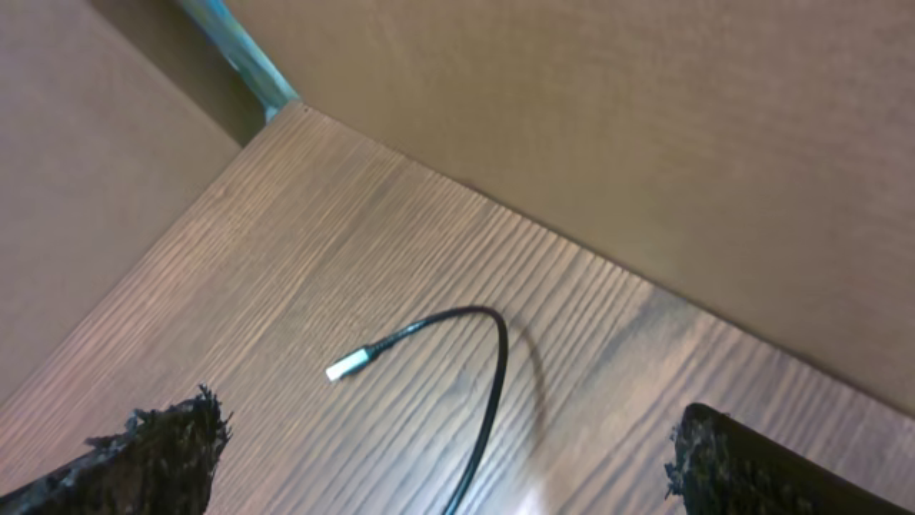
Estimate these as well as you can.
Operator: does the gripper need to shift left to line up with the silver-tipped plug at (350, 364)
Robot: Yes.
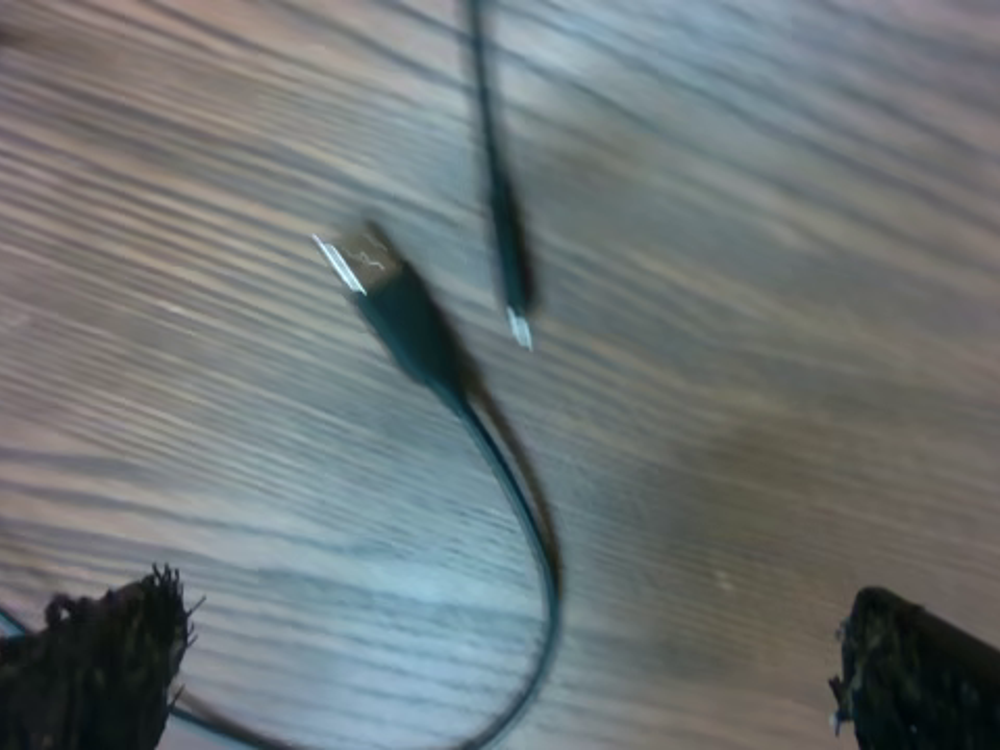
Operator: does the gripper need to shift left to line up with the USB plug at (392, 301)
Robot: Yes.
